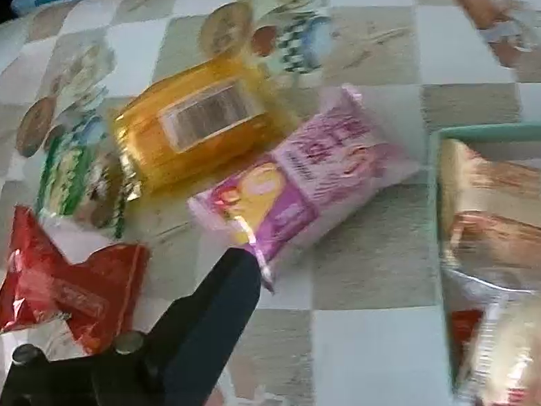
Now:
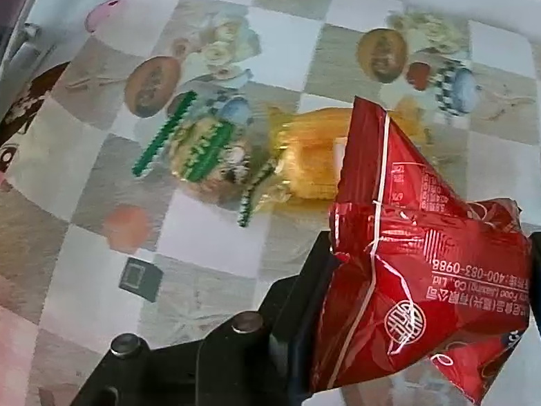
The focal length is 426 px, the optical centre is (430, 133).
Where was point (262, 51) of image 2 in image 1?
[116, 65]
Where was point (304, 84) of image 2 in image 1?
[148, 85]
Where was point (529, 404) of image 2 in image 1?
out of view
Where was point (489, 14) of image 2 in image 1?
out of view
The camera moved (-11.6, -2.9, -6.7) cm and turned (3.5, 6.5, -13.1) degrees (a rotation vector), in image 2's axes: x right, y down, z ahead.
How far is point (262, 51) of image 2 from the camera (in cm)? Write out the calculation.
In image 1: (116, 65)
Lens distortion: too large to triangulate
Depth by eye ≈ 28.7 cm
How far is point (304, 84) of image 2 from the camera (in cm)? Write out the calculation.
In image 1: (148, 85)
Lens distortion: too large to triangulate
Depth by eye ≈ 28.6 cm
